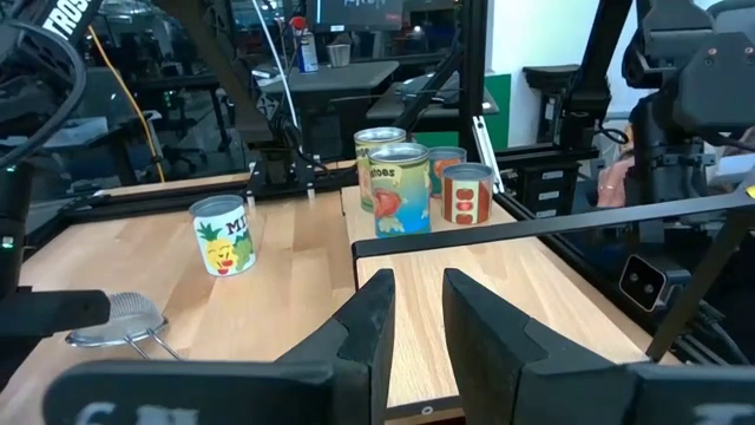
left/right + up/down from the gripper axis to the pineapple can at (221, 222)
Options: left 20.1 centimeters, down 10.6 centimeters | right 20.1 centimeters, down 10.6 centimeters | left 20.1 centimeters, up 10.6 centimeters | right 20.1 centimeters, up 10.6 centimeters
left 20.1 centimeters, down 10.6 centimeters

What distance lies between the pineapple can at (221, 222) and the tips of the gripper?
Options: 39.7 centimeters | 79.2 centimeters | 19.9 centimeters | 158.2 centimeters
39.7 centimeters

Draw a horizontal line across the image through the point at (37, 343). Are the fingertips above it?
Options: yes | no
yes

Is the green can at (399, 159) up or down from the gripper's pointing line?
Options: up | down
down

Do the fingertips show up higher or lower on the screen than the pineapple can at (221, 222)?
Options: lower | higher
lower

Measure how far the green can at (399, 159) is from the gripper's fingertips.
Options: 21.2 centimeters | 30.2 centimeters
30.2 centimeters

